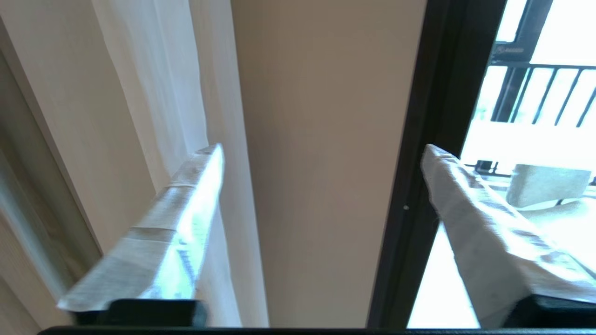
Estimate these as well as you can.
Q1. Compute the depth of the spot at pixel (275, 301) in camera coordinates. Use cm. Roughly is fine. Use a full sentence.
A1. The estimated depth of the spot at pixel (275, 301) from the camera is 58 cm.

